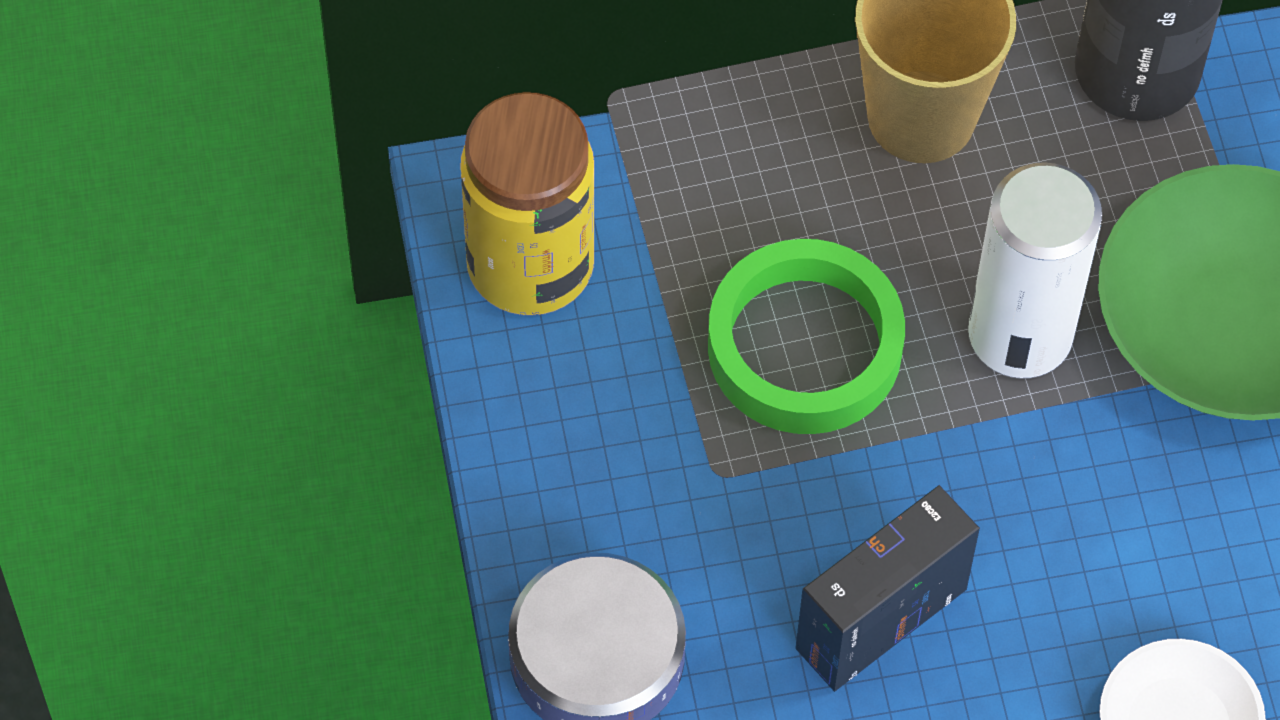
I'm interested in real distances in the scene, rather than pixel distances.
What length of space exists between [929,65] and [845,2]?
0.564 m

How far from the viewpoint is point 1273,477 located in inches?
76.59

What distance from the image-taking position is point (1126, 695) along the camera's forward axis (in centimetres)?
188.4

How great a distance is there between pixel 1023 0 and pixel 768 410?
0.775 m

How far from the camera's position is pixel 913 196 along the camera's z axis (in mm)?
2015

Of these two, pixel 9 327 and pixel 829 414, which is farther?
pixel 9 327

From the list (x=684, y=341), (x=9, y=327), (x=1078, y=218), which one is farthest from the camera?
(x=9, y=327)

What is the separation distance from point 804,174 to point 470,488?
9.72 inches

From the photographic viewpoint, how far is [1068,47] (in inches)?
80.98

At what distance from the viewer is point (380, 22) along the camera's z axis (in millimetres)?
2511

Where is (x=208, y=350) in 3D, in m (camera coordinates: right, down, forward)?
(-0.312, -0.007, 2.826)

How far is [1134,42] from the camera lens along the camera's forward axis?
196.6 cm

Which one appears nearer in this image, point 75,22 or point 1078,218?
point 1078,218

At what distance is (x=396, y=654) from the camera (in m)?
2.720

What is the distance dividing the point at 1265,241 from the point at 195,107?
1137mm

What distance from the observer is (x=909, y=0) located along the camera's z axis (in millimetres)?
1994

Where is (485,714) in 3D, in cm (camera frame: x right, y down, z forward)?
(-10.7, 24.5, 270.0)
